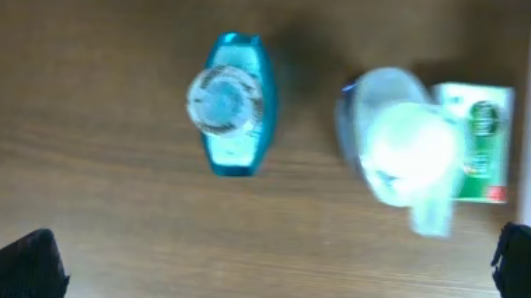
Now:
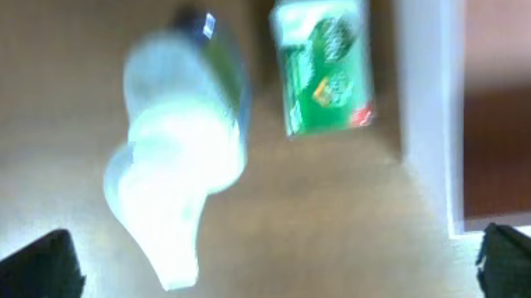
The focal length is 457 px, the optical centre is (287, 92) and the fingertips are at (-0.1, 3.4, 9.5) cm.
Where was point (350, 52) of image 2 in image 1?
[495, 137]
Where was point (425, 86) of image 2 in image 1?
out of view
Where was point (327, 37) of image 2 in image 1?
[481, 116]
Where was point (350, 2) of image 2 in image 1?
[502, 96]
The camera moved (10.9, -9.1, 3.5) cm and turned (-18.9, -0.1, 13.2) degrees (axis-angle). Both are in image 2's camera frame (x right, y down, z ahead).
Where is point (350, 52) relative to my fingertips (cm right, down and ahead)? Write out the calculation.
Match in image 1: (495, 137)
Lens distortion: small
With the camera's turn undone = (495, 137) rotated by (18.9, 0.1, -13.2) degrees = (491, -66)
Disparity in x = 491 - 350 = 141 px
Pixels from centre = 491 - 287 = 204 px
Depth = (focal length · move right - pixels from centre · move ahead) / disparity = (457 · 10.9 - 204 · 3.5) / 141 = (4981.3 - 714) / 141 = 4267.3 / 141 = 30.3 cm
Right of the camera = (x - centre x) · depth / focal length = (350 - 287) · 30.3 / 457 = 4.2 cm
Down from the camera = (y - centre y) · depth / focal length = (52 - 92) · 30.3 / 457 = -2.7 cm
Offset = (right, down, depth) - fingertips = (4.2, -2.7, 30.3) - (-0.1, 3.4, 9.5) = (4.3, -6.1, 20.8) cm
Between the fingers? no
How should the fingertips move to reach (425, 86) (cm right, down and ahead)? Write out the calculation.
Match in image 1: out of view, so can't triangulate
Estimated depth ≈ 27.8 cm
Right of the camera = (x - centre x) · depth / focal length = (425 - 287) · 27.8 / 457 = 8.4 cm
Down from the camera = (y - centre y) · depth / focal length = (86 - 92) · 27.8 / 457 = -0.4 cm
Offset = (right, down, depth) - fingertips = (8.4, -0.4, 27.8) - (-0.1, 3.4, 9.5) = (8.5, -3.8, 18.3) cm
Between the fingers? no
